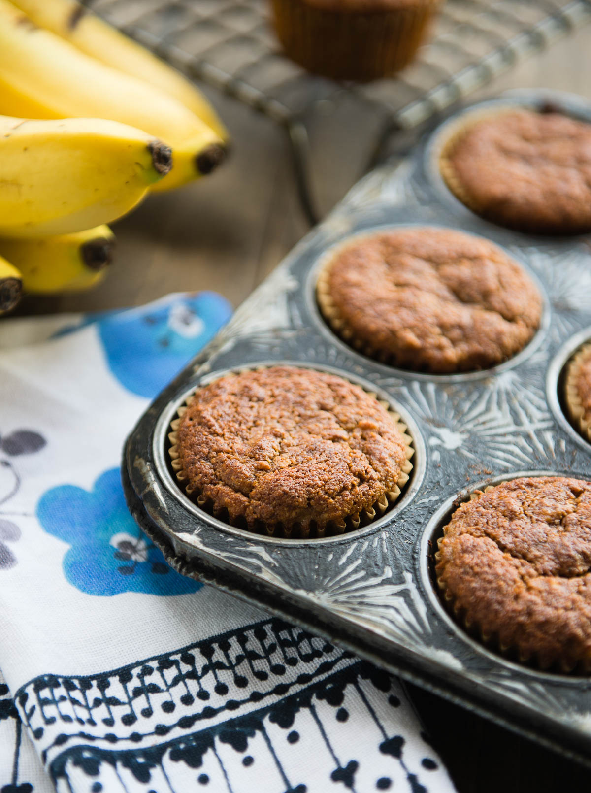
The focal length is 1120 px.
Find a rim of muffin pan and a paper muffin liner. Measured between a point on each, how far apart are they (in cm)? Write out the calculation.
Rim of muffin pan: at (259, 538), depth ≈ 29.4 cm
Paper muffin liner: at (294, 528), depth ≈ 29.9 cm
Difference across the image ≈ 0.9 cm
Depth difference = 29.9 − 29.4 = 0.5 cm
Total distance = √(difference across the image² + depth difference²) = √(0.9² + 0.5²) = 1.0 cm
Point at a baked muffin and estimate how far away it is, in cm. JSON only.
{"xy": [289, 452], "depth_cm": 30.8}
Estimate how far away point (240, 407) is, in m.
0.318
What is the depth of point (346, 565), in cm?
29.0
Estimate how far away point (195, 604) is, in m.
0.308
